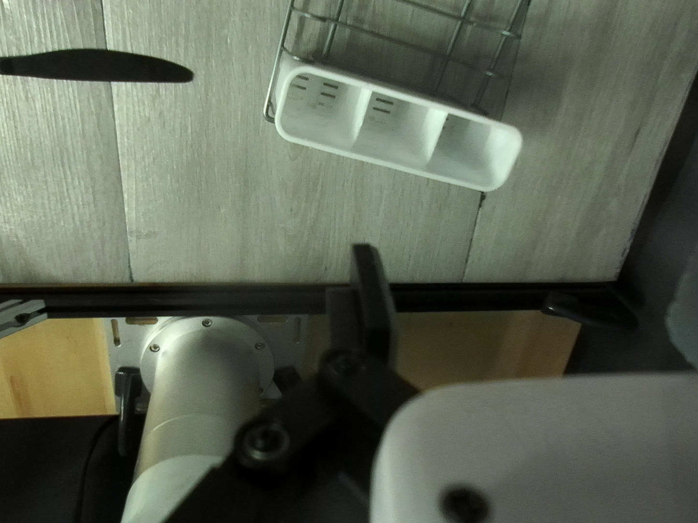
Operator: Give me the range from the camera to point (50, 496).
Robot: 28.6 inches
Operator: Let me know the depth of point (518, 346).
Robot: 22.4 inches
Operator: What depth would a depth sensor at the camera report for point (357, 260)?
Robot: 5.4 inches
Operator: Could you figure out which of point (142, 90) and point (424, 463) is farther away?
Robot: Point (142, 90)
